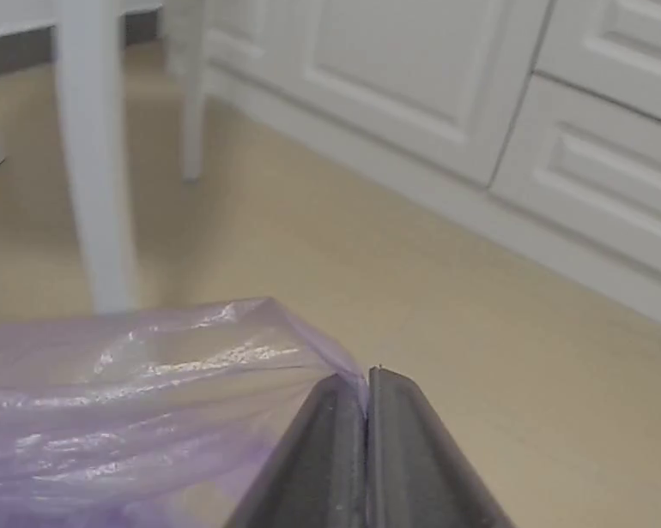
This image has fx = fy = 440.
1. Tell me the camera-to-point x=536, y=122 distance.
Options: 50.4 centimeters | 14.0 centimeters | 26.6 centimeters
50.4 centimeters
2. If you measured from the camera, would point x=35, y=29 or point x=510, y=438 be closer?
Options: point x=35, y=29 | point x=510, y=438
point x=510, y=438
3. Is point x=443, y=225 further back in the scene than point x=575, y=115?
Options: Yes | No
Yes
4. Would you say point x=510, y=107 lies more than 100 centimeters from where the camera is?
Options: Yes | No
No
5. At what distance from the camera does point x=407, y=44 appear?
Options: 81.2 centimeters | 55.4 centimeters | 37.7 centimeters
55.4 centimeters
